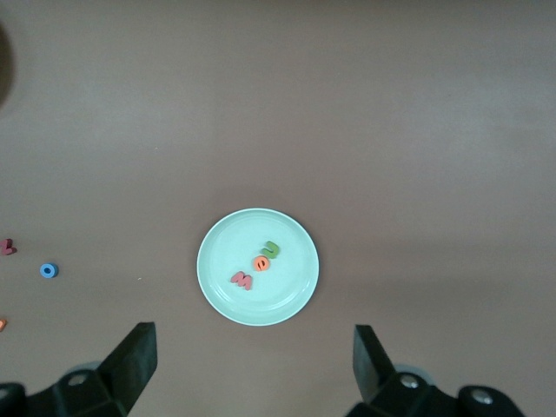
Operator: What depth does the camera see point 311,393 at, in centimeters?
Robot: I'd say 60.1 cm.
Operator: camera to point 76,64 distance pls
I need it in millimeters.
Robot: Somewhere near 529 mm.
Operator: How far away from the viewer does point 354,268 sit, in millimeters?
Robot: It's 572 mm away.
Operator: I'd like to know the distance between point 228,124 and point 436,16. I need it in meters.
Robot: 0.367 m
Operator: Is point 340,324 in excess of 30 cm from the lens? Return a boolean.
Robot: true
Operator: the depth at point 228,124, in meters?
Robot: 0.541 m.
